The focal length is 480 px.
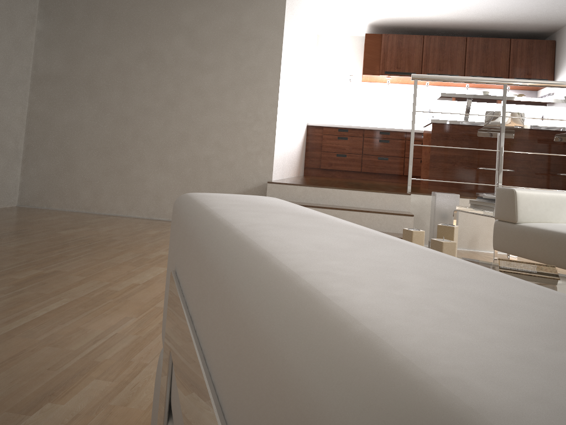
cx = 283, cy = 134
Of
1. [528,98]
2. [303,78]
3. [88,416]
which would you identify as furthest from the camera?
[303,78]

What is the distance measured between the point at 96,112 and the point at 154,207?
1085 millimetres

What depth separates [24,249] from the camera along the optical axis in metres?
2.84

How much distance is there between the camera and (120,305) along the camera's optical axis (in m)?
1.96

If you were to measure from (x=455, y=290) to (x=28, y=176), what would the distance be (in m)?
5.22

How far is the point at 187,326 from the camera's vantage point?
364 mm

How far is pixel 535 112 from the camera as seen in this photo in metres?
7.54

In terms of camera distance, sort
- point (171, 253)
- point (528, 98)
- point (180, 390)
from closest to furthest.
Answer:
point (180, 390) < point (171, 253) < point (528, 98)

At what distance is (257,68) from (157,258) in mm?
2169

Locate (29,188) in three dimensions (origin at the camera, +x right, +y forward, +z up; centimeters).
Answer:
(-248, 473, -53)

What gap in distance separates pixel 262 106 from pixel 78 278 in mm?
2479

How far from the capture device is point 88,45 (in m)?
4.74

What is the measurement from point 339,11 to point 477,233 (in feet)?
12.5

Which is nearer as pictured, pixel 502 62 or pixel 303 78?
pixel 303 78

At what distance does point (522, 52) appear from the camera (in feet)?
23.0

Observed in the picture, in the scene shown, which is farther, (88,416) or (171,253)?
(88,416)

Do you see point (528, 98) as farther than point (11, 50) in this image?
Yes

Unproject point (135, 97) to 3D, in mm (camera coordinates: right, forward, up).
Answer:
(-1417, 4638, 357)

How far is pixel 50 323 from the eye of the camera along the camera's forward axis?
171 centimetres

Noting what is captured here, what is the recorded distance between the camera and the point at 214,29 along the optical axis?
15.0 ft

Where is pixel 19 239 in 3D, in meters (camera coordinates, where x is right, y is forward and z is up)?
(-1.71, 3.13, -0.67)

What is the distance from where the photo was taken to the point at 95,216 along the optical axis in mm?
4431

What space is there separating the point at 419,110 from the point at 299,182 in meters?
4.03
